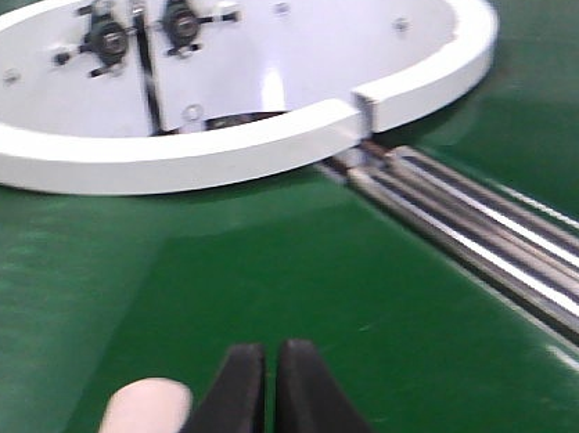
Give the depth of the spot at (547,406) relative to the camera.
about 36.2 centimetres
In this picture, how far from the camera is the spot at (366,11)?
about 98.7 centimetres
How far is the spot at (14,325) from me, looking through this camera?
about 44.1 centimetres
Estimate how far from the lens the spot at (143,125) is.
about 107.8 centimetres
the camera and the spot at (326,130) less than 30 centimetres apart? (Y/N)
N
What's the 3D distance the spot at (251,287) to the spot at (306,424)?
about 37.1 centimetres
